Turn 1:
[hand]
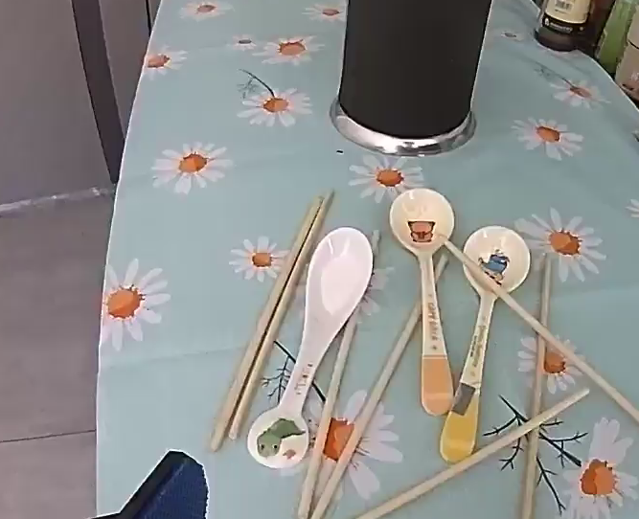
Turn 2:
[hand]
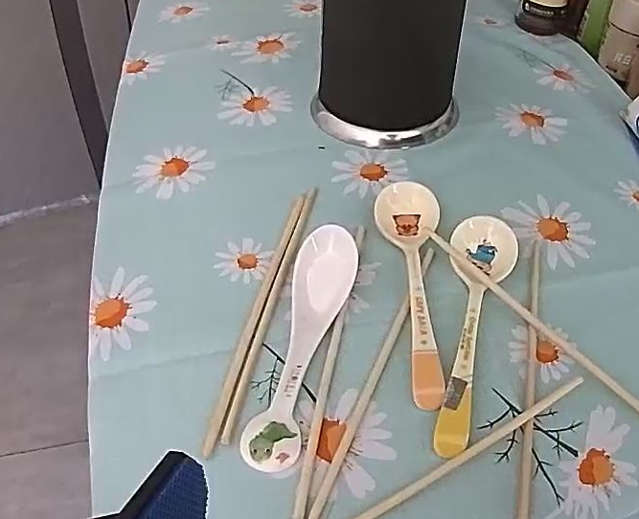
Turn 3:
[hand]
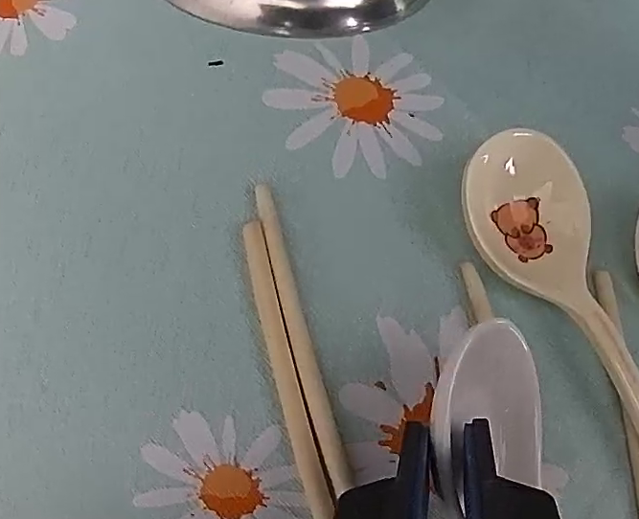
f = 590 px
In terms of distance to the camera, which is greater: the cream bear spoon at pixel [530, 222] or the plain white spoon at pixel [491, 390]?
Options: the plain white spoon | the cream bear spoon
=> the cream bear spoon
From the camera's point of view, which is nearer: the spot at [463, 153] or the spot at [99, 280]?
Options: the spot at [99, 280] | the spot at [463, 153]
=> the spot at [99, 280]
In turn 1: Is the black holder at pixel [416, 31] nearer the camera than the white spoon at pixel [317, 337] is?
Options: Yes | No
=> No
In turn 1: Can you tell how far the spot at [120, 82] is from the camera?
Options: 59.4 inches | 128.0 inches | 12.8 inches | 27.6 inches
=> 59.4 inches
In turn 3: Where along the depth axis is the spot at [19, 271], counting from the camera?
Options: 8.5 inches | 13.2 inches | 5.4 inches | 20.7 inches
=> 5.4 inches
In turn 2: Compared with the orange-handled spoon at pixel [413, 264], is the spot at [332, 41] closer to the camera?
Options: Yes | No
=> No
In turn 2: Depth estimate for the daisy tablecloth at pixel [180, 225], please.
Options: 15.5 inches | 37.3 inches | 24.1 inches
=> 15.5 inches
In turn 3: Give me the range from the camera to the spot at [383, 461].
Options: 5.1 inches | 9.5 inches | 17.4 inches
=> 5.1 inches
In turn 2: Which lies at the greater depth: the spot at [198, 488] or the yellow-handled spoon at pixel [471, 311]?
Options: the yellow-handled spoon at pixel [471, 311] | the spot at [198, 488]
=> the yellow-handled spoon at pixel [471, 311]
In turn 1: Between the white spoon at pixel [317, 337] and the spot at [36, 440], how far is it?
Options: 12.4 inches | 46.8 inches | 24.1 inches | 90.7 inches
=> 46.8 inches
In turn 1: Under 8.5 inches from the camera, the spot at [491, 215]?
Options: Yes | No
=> No
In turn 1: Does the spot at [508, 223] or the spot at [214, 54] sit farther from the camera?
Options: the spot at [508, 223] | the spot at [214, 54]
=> the spot at [214, 54]
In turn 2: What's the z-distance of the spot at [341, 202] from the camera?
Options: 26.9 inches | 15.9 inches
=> 15.9 inches
